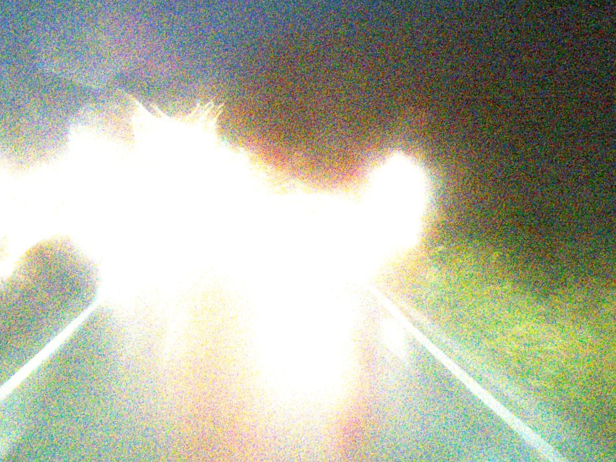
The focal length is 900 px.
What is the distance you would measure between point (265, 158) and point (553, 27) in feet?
47.5

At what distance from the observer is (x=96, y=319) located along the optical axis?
12760 millimetres

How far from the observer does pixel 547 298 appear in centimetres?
1241

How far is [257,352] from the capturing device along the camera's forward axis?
16.3m

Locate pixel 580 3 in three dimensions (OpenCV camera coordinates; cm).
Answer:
(799, -638, 2703)

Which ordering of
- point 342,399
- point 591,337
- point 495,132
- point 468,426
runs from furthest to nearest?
point 495,132 → point 342,399 → point 591,337 → point 468,426

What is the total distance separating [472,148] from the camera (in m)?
33.0

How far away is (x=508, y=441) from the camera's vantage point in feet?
21.6

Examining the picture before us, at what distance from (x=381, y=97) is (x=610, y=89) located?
11.8m

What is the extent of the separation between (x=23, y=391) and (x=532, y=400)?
424cm

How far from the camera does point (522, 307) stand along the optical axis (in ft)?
41.2

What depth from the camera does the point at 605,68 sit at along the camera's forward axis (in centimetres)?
2427

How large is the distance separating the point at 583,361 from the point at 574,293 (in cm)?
343

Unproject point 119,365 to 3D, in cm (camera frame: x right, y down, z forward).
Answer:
(-184, 125, 870)

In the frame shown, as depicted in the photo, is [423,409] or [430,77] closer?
[423,409]

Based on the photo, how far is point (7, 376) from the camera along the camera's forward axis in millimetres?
8102

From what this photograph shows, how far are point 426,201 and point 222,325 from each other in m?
18.1

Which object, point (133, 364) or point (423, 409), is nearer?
point (423, 409)

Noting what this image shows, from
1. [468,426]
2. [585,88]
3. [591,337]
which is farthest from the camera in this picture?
[585,88]

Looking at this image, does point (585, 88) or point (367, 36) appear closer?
point (585, 88)

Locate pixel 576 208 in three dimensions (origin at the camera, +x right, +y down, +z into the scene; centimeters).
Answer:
(646, -52, 2235)

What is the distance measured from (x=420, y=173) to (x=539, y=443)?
88.3 ft

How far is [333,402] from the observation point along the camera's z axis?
635 inches
